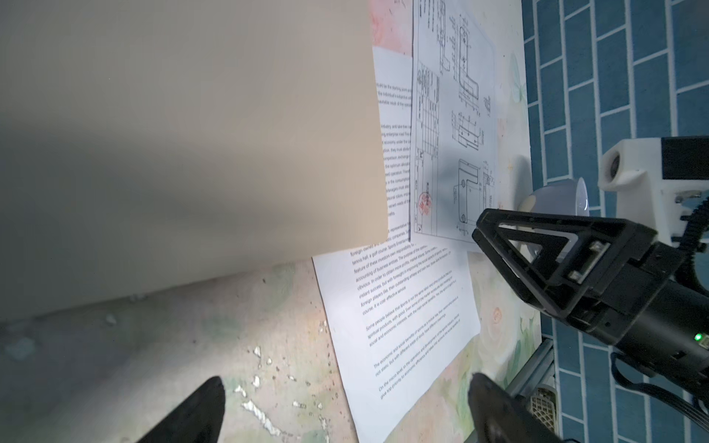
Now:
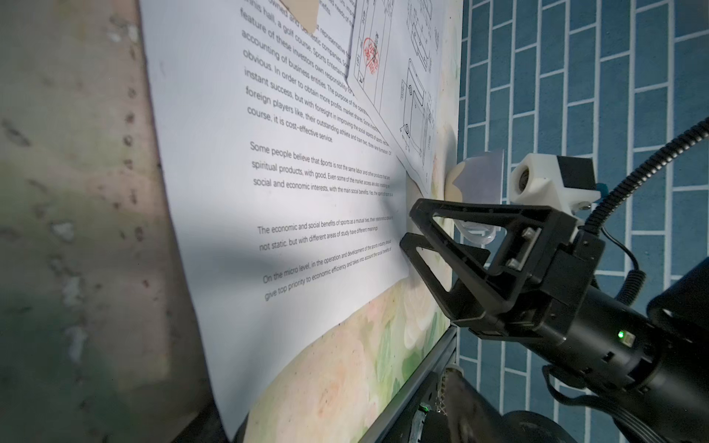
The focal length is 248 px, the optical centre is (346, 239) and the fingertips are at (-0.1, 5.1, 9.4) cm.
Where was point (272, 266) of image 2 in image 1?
[383, 380]
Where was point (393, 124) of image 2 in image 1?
[449, 230]
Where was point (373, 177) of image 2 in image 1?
[437, 282]
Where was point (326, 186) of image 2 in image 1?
[405, 317]
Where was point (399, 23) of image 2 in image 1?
[445, 149]
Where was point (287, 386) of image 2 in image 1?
[397, 438]
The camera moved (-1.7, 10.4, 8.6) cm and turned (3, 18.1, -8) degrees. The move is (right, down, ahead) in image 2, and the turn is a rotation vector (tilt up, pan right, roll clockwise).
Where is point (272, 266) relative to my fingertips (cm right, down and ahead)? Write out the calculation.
Same point in image 1: (383, 380)
Lens distortion: small, but non-square pixels can throw off triangulation
Estimated depth ≈ 10.5 cm
Right of the camera = (x - centre x) * depth / focal length = (272 - 346) * 10.5 / 248 = -3.1 cm
Down from the camera = (y - centre y) * depth / focal length = (266 - 239) * 10.5 / 248 = 1.1 cm
From the fingertips = (right, down, depth) - fingertips = (-3.1, 1.1, 10.5) - (-0.1, 5.1, 9.4) = (-3.0, -4.0, 1.1) cm
Would the fingertips close on that exact spot? no
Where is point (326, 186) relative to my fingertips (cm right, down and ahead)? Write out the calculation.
Same point in image 1: (405, 317)
Lens distortion: small, but non-square pixels can throw off triangulation
Estimated depth ≈ 13.4 cm
Right of the camera ≈ -1.1 cm
Down from the camera ≈ -2.7 cm
From the fingertips = (right, down, depth) - fingertips = (-1.1, -2.7, 13.4) - (-0.1, 5.1, 9.4) = (-1.0, -7.8, 4.0) cm
Would the fingertips close on that exact spot? no
